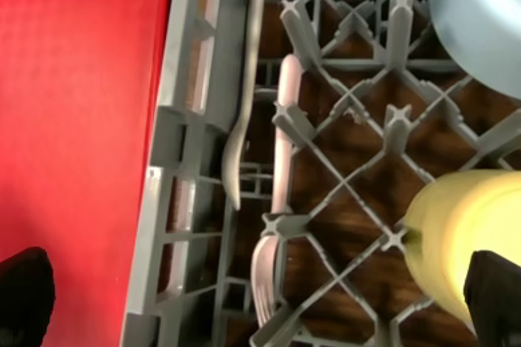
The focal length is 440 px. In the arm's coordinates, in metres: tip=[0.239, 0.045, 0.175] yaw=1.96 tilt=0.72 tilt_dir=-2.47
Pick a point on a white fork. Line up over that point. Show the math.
White fork: pixel (292, 70)
Spot straight below the gripper: (330, 240)
Offset right in the image ≈ -0.015 m
Offset up in the image ≈ 0.097 m
Image right, in the arm's axes = (cos(yaw), sin(yaw)) = (cos(1.96), sin(1.96)) = (-0.379, 0.925)
Image up, in the arm's axes = (-sin(yaw), cos(yaw)) = (-0.925, -0.379)
Move = offset right × image right + offset up × image up = -0.015 × (-0.379, 0.925) + 0.097 × (-0.925, -0.379) = (-0.084, -0.051) m
Target = tip + move = (0.239, 0.045) + (-0.084, -0.051) = (0.155, -0.006) m
Length of the move = √((-0.084)² + (-0.051)²) = 0.098 m
Lined up before moving (within 0.02 m)? 0.098 ≥ 0.02, so no
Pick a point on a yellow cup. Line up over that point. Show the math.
Yellow cup: pixel (518, 213)
Spot straight below the gripper: (330, 240)
Offset right in the image ≈ 0.071 m
Offset up in the image ≈ 0.013 m
Image right, in the arm's axes = (cos(yaw), sin(yaw)) = (cos(1.96), sin(1.96)) = (-0.379, 0.925)
Image up, in the arm's axes = (-sin(yaw), cos(yaw)) = (-0.925, -0.379)
Move = offset right × image right + offset up × image up = 0.071 × (-0.379, 0.925) + 0.013 × (-0.925, -0.379) = (-0.039, 0.061) m
Target = tip + move = (0.239, 0.045) + (-0.039, 0.061) = (0.200, 0.106) m
Length of the move = √((-0.039)² + 0.061²) = 0.072 m
Lined up before moving (within 0.02 m)? 0.072 ≥ 0.02, so no
